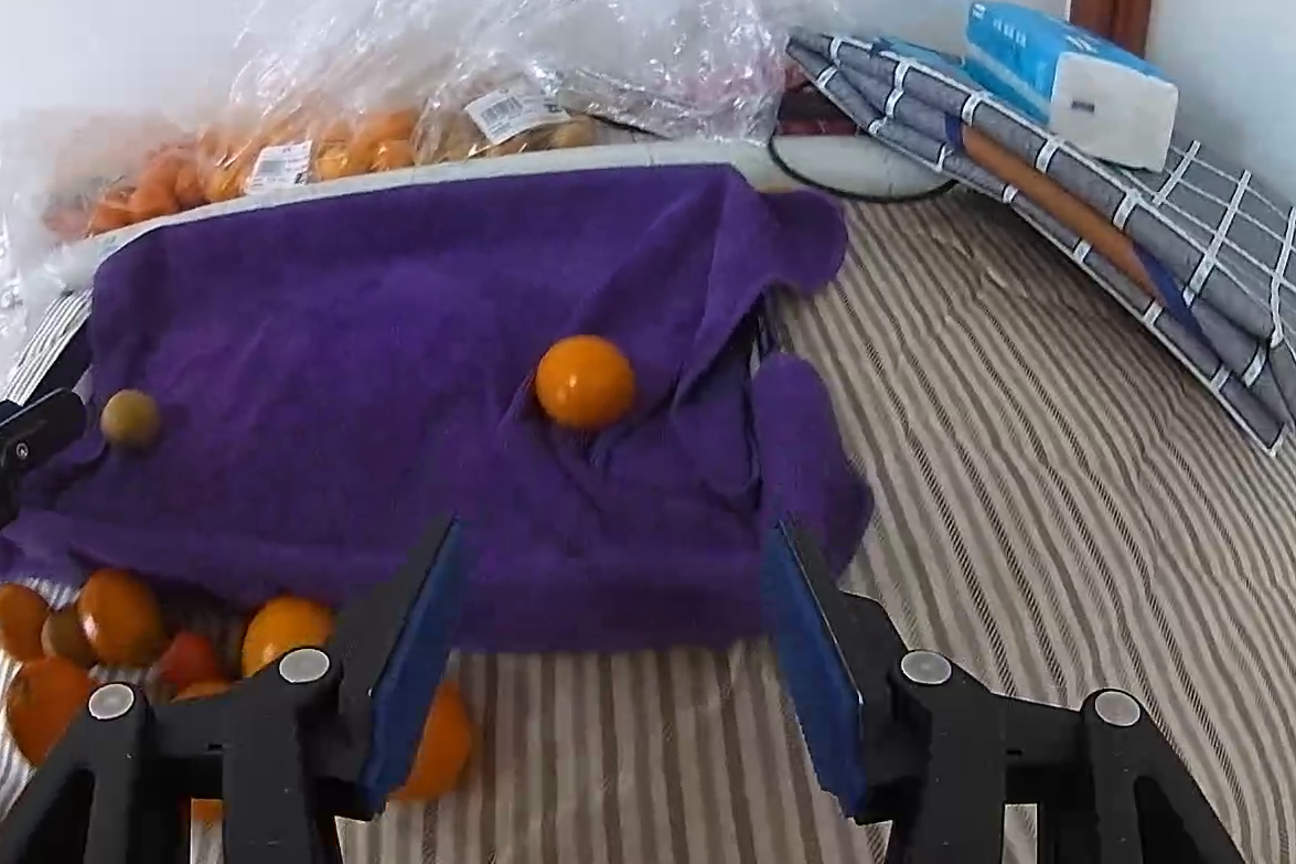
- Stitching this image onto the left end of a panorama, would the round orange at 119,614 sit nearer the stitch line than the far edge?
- no
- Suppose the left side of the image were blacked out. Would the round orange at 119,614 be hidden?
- yes
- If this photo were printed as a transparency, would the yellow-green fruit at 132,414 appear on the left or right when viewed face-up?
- left
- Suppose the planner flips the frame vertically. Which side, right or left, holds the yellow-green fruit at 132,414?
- left
